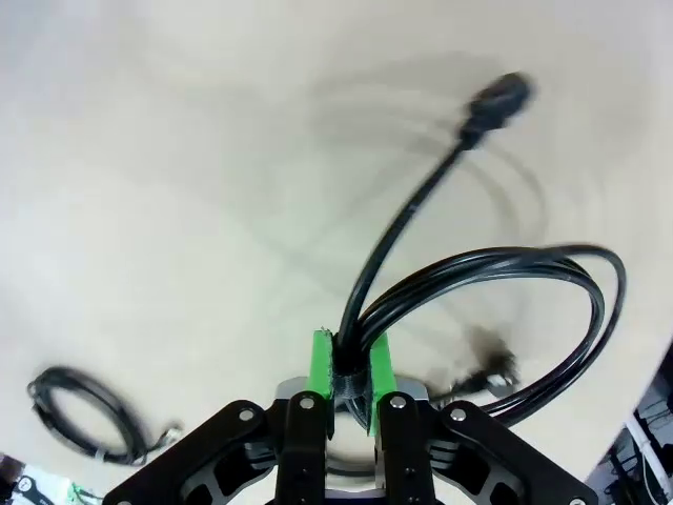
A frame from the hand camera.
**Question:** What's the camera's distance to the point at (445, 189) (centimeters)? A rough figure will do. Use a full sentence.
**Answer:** The z-distance from the camera to the point at (445, 189) is 21 cm.

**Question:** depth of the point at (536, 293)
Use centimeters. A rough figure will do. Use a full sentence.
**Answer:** The camera is separated from the point at (536, 293) by 23 cm.

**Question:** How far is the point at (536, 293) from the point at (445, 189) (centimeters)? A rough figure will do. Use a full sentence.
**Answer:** Taking depth into account, the point at (536, 293) and the point at (445, 189) are 10 cm apart.

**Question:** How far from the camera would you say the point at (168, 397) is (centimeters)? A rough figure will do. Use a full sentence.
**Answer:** The distance between the lens and the point at (168, 397) is 29 cm.

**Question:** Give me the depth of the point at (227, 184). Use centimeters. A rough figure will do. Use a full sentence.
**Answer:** In camera coordinates, the point at (227, 184) has a depth of 21 cm.

